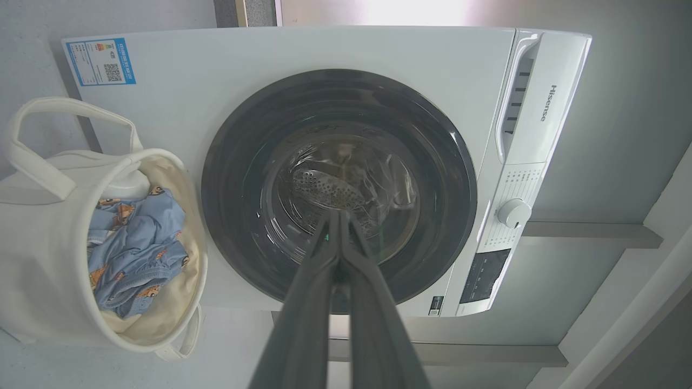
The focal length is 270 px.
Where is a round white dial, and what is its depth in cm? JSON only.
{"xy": [515, 211], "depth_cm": 48.9}
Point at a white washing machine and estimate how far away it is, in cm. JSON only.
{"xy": [390, 123], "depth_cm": 43.5}
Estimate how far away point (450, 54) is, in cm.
39.6
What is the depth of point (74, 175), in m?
0.329
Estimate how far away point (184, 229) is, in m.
0.529
